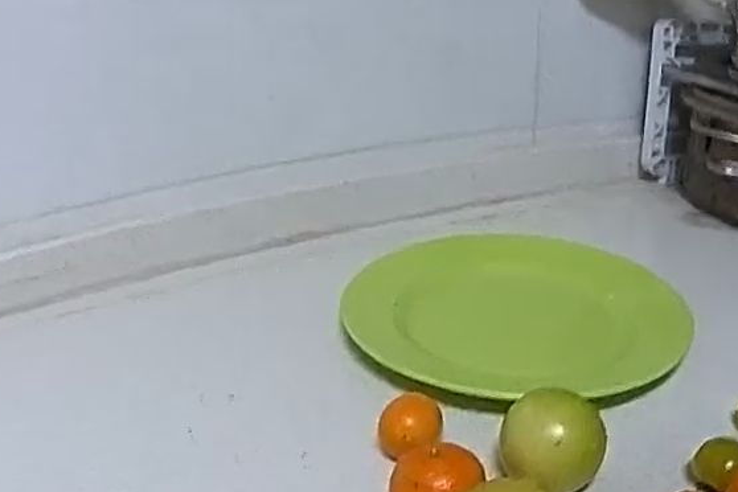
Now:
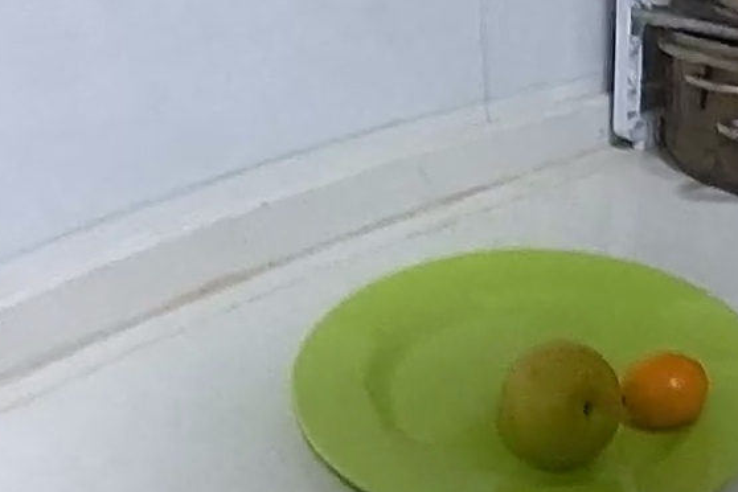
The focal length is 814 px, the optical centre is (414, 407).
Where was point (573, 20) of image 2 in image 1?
[616, 71]
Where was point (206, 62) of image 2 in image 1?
[315, 70]
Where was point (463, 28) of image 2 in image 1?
[520, 68]
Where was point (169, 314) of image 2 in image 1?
[262, 253]
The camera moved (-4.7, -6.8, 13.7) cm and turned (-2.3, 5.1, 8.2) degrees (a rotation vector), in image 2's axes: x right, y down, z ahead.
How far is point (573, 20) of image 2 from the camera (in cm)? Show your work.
In image 1: (616, 71)
Lens distortion: too large to triangulate
Estimated depth ≈ 59.1 cm
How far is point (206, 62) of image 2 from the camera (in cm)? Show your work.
In image 1: (315, 70)
Lens distortion: too large to triangulate
Estimated depth ≈ 43.1 cm
